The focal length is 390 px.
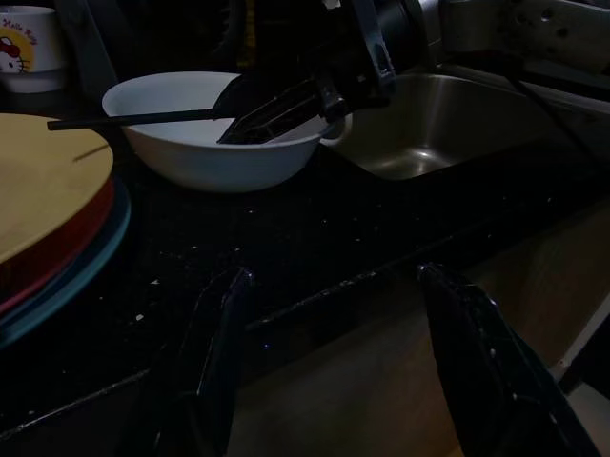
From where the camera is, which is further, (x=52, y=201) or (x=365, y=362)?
(x=365, y=362)

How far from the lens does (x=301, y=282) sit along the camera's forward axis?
0.20m

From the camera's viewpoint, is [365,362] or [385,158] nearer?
[365,362]

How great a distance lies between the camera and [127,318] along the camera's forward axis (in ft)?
0.57

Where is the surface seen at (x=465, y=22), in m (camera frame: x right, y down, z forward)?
(0.087, -0.113, 0.214)

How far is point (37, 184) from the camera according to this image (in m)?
0.21

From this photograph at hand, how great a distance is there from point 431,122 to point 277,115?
0.55 meters

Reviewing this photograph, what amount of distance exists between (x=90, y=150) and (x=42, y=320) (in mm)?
110

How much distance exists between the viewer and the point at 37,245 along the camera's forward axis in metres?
0.16

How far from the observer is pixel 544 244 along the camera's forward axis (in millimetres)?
429

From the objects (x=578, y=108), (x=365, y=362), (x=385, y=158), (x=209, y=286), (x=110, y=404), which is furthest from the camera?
(x=385, y=158)

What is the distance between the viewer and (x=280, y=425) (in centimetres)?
29.3

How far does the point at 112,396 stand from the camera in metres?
0.15

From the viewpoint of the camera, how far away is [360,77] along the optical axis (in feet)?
0.67

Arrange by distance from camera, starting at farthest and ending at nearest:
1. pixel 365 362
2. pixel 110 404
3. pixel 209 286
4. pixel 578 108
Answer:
pixel 578 108 → pixel 365 362 → pixel 110 404 → pixel 209 286

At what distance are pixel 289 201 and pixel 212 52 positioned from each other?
0.764 feet

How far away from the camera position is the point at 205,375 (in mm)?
68

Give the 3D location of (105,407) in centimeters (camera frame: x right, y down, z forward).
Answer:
(-8.1, 7.3, 15.1)

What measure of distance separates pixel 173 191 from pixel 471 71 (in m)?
0.59

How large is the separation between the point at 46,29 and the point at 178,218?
0.32 m

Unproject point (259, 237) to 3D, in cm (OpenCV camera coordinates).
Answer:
(-3.0, 0.8, 23.4)

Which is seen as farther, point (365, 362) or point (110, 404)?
point (365, 362)

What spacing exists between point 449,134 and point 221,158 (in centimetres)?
57.6
